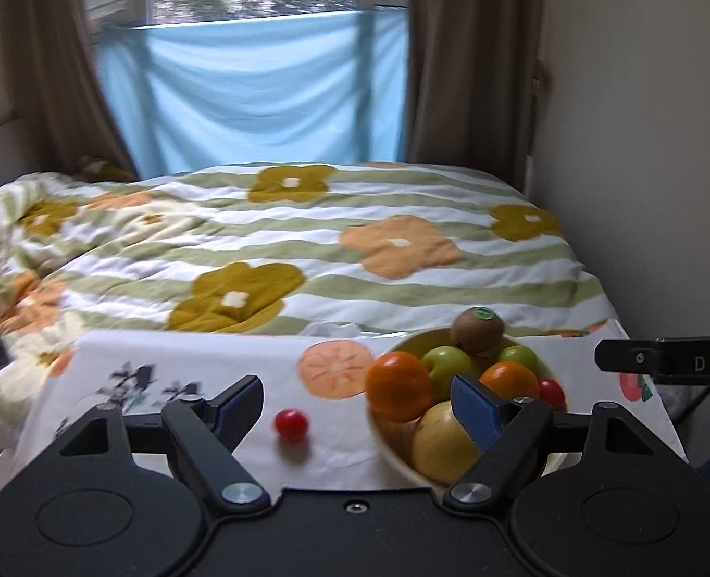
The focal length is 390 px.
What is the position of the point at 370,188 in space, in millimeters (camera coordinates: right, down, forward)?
(46, -311, 1178)

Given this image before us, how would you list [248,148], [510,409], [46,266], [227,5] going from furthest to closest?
[248,148] > [227,5] > [46,266] > [510,409]

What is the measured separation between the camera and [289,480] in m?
0.304

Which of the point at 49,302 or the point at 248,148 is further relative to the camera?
the point at 248,148

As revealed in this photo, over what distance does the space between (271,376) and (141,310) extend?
536mm

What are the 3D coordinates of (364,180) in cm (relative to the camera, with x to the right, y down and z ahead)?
(3.1, -34.5, 121.6)

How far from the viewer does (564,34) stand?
985 mm

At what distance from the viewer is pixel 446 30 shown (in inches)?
44.89

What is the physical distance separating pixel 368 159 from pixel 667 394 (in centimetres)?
143.8

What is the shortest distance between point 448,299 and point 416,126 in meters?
0.909

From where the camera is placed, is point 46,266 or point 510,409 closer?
point 510,409

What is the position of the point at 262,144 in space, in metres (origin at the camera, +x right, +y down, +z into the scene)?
(-0.396, -0.616, 1.549)

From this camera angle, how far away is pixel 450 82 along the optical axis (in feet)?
4.164

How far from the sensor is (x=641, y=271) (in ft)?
2.724

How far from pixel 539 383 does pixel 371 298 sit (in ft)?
1.570

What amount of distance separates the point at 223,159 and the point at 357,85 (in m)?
0.656

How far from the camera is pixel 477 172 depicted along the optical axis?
1.373 meters

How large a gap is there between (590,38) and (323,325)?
1182 millimetres

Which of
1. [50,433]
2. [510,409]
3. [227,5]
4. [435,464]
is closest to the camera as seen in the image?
[510,409]

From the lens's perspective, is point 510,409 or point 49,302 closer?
point 510,409

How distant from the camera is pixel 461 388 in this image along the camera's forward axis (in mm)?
134

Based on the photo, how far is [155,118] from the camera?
1.420 meters

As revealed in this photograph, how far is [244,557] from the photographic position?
46 mm
